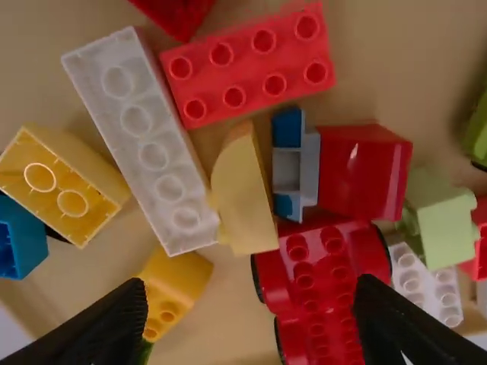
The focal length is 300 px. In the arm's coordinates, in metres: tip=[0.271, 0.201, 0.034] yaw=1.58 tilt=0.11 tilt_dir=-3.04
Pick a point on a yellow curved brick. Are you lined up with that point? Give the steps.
Yellow curved brick: pixel (243, 191)
Where the gripper would land: (252, 239)
Gap right in the image ≈ -0.004 m
Gap up in the image ≈ 0.022 m
Image right, in the arm's axes = (cos(yaw), sin(yaw)) = (cos(1.58), sin(1.58)) = (-0.009, 1.000)
Image up, in the arm's axes = (-sin(yaw), cos(yaw)) = (-1.000, -0.009)
Move = gap right · image right + gap up · image up = -0.004 · (-0.009, 1.000) + 0.022 · (-1.000, -0.009) = (-0.022, -0.004) m
Goal = tip + move = (0.271, 0.201) + (-0.022, -0.004) = (0.249, 0.197) m
Length of the move = √((-0.022)² + (-0.004)²) = 0.022 m
Lined up (within 0.02 m)? 0.022 ≥ 0.02, so no
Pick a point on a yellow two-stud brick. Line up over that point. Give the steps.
Yellow two-stud brick: pixel (65, 183)
Where the gripper would land: (252, 239)
Gap right in the image ≈ -0.081 m
Gap up in the image ≈ 0.023 m
Image right, in the arm's axes = (cos(yaw), sin(yaw)) = (cos(1.58), sin(1.58)) = (-0.009, 1.000)
Image up, in the arm's axes = (-sin(yaw), cos(yaw)) = (-1.000, -0.009)
Move = gap right · image right + gap up · image up = -0.081 · (-0.009, 1.000) + 0.023 · (-1.000, -0.009) = (-0.022, -0.081) m
Goal = tip + move = (0.271, 0.201) + (-0.022, -0.081) = (0.249, 0.120) m
Length of the move = √((-0.022)² + (-0.081)²) = 0.084 m
Lined up to begin with (within 0.02 m)? 0.084 ≥ 0.02, so no
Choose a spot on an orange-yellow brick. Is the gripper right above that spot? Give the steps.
Orange-yellow brick: pixel (173, 289)
Where the gripper would land: (252, 239)
Gap right in the image ≈ -0.041 m
Gap up in the image ≈ -0.039 m
Image right, in the arm's axes = (cos(yaw), sin(yaw)) = (cos(1.58), sin(1.58)) = (-0.009, 1.000)
Image up, in the arm's axes = (-sin(yaw), cos(yaw)) = (-1.000, -0.009)
Move = gap right · image right + gap up · image up = -0.041 · (-0.009, 1.000) + (-0.039) · (-1.000, -0.009) = (0.039, -0.041) m
Goal = tip + move = (0.271, 0.201) + (0.039, -0.041) = (0.310, 0.160) m
Length of the move = √(0.039² + (-0.041)²) = 0.057 m
Lined up (within 0.02 m)? 0.057 ≥ 0.02, so no
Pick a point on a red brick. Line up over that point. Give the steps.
Red brick: pixel (247, 68)
Where the gripper would land: (252, 239)
Gap right in the image ≈ -0.002 m
Gap up in the image ≈ 0.068 m
Image right, in the arm's axes = (cos(yaw), sin(yaw)) = (cos(1.58), sin(1.58)) = (-0.009, 1.000)
Image up, in the arm's axes = (-sin(yaw), cos(yaw)) = (-1.000, -0.009)
Move = gap right · image right + gap up · image up = -0.002 · (-0.009, 1.000) + 0.068 · (-1.000, -0.009) = (-0.068, -0.003) m
Goal = tip + move = (0.271, 0.201) + (-0.068, -0.003) = (0.203, 0.198) m
Length of the move = √((-0.068)² + (-0.003)²) = 0.068 m
Lined up to begin with (within 0.02 m)? 0.068 ≥ 0.02, so no
